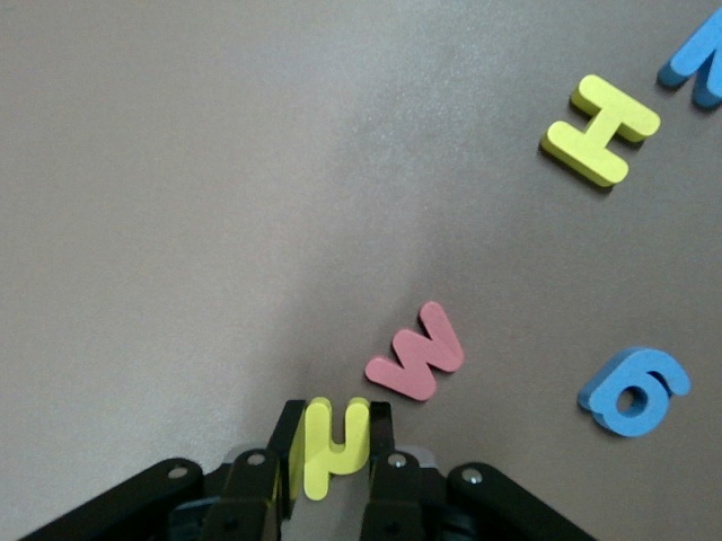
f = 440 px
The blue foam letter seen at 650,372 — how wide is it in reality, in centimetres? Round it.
3 centimetres
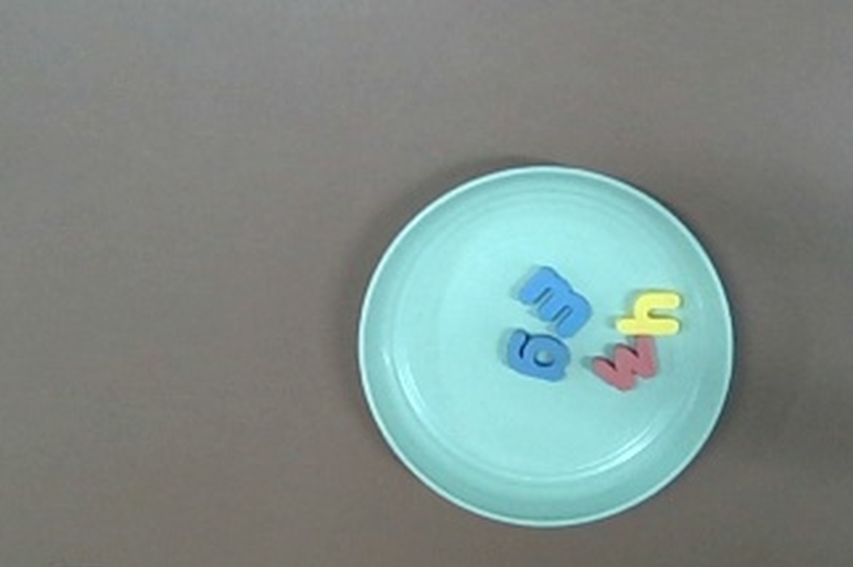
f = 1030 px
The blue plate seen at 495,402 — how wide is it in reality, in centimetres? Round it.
20 centimetres
